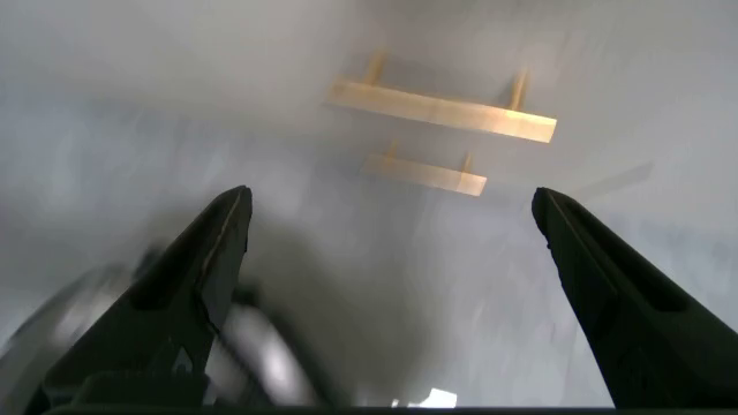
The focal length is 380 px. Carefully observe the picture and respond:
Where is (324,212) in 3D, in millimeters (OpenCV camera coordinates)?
(-80, 9, 692)

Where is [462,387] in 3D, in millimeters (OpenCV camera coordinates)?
(163, 310, 643)

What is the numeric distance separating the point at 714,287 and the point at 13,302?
130.2cm

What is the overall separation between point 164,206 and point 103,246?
0.153 meters

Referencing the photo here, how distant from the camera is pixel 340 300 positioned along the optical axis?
68.0 cm

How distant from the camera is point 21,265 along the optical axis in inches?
30.51

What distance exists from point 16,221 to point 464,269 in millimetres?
918

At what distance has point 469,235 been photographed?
2.126 feet

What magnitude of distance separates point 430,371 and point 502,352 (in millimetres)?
126

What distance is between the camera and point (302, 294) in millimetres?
691

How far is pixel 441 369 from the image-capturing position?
25.46 inches

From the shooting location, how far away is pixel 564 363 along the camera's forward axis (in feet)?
2.040

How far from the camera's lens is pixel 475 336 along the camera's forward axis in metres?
0.640

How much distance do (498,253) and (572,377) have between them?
0.236m

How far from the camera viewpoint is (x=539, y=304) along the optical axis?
63.2cm

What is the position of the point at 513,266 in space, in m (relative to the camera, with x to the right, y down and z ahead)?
(0.249, 0.101, 0.640)

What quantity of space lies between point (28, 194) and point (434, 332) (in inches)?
34.39

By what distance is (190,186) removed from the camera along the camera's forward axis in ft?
2.392
